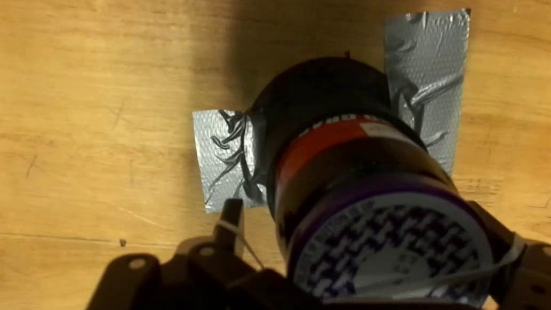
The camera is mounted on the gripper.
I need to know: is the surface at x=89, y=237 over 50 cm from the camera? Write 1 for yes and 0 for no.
0

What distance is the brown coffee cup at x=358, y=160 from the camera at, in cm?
14 cm

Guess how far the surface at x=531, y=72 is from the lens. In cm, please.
24 cm

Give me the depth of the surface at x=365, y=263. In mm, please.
133 mm

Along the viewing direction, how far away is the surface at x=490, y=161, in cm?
26 cm

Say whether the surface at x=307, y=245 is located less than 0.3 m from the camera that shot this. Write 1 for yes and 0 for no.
1

